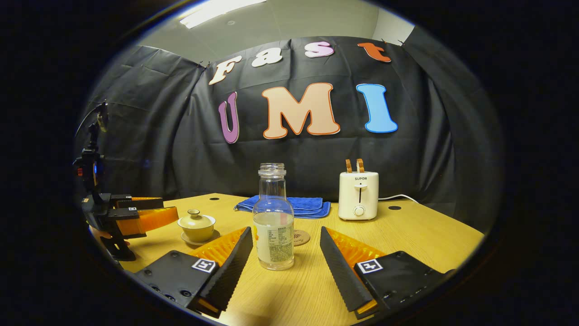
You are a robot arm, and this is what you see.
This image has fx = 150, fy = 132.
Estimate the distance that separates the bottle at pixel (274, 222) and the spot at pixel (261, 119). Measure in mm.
The segment joining the bottle at pixel (274, 222) and the spot at pixel (261, 119) has a length of 683 mm.
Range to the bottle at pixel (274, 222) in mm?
The depth of the bottle at pixel (274, 222) is 167 mm.
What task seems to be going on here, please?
The gripper seems to be reaching to pick up the clear bottle on the table.
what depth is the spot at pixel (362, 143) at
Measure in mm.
The spot at pixel (362, 143) appears at a camera distance of 576 mm.
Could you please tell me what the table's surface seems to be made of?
The table's surface seems to be made of light-coloured wood.
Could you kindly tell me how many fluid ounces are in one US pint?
16 US fluid ounces
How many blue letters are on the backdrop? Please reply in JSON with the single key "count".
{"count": 1}
